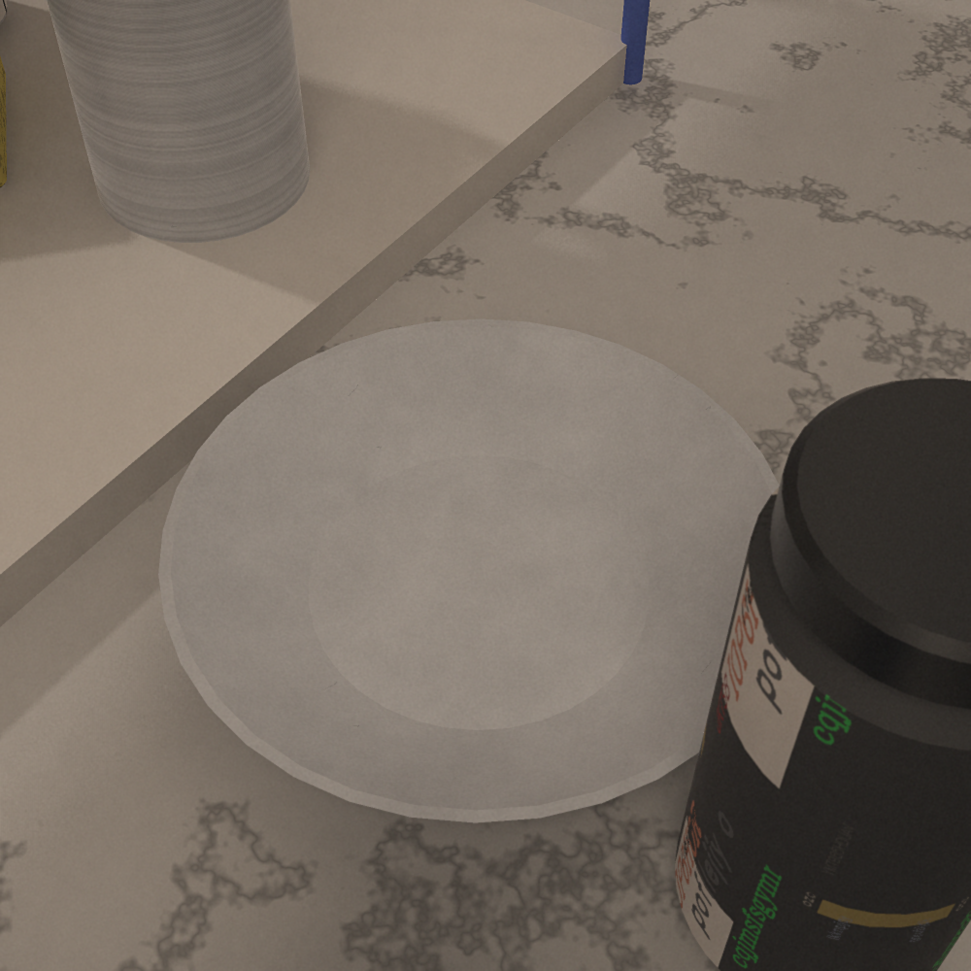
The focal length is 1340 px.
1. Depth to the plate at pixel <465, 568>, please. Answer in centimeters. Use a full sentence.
Relative to the camera, the plate at pixel <465, 568> sits at a depth of 36.2 centimeters.
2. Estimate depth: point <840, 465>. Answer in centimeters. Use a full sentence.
From the viewpoint of this photo, point <840, 465> is 20.7 centimeters away.
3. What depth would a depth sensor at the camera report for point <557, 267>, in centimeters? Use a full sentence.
Looking through the camera, point <557, 267> is about 45.0 centimeters away.
